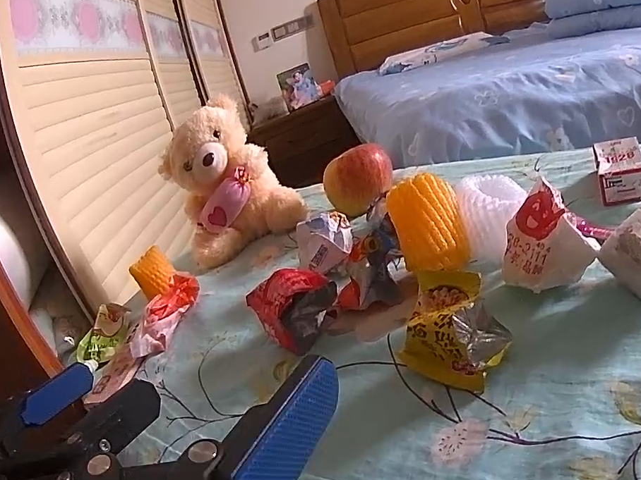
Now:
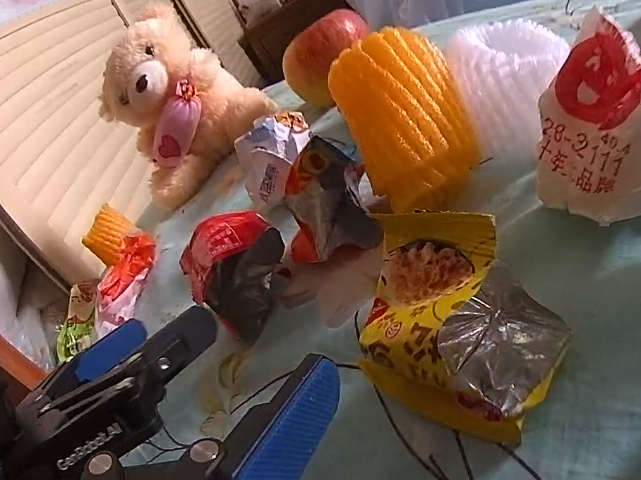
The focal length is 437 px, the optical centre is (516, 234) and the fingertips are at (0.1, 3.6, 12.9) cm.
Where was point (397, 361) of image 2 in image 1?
[426, 335]
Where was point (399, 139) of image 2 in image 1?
[428, 237]
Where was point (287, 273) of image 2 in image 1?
[334, 314]
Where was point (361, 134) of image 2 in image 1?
[403, 232]
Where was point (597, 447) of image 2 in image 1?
[524, 390]
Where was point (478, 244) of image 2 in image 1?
[471, 287]
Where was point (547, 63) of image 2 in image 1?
[514, 205]
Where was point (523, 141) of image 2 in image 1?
[496, 249]
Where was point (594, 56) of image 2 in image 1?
[536, 202]
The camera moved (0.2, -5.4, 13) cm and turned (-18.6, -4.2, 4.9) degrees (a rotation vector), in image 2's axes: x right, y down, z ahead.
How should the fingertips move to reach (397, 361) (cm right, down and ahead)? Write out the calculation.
Match in image 1: (426, 335)
Lens distortion: small
With the camera's turn undone = (426, 335) rotated by (18.6, 4.2, -4.9) degrees = (463, 197)
Disparity in y = 197 - 361 = -164 px
Pixels from centre = 197 - 234 = -37 px
Depth = (focal length * move down - pixels from centre * move ahead) / disparity = (437 * (-5.4) - (-37) * 13) / (-164) = (-2359.8 - (-481)) / (-164) = -1878.8 / (-164) = 11.5 cm
Right of the camera: about -3.3 cm
Down from the camera: about 3.6 cm
From the fingertips = (right, down, depth) - fingertips = (-3.3, 3.6, 11.5) - (0.1, 3.6, 12.9) = (-3.4, 0.0, -1.4) cm
Between the fingers? maybe
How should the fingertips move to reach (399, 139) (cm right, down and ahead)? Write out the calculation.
Match in image 1: (428, 237)
Lens distortion: small
With the camera's turn undone = (428, 237) rotated by (18.6, 4.2, -4.9) degrees = (452, 98)
Disparity in x = 452 - 399 = 53 px
Pixels from centre = 452 - 516 = -64 px
Depth = (focal length * move right - pixels from centre * move ahead) / disparity = (437 * 0.2 - (-64) * 13) / 53 = (87.4 - (-832)) / 53 = 919.4 / 53 = 17.3 cm
Right of the camera: about -4.9 cm
Down from the camera: about -3.9 cm
From the fingertips = (right, down, depth) - fingertips = (-4.9, -3.9, 17.3) - (0.1, 3.6, 12.9) = (-5.0, -7.5, 4.4) cm
Between the fingers? no
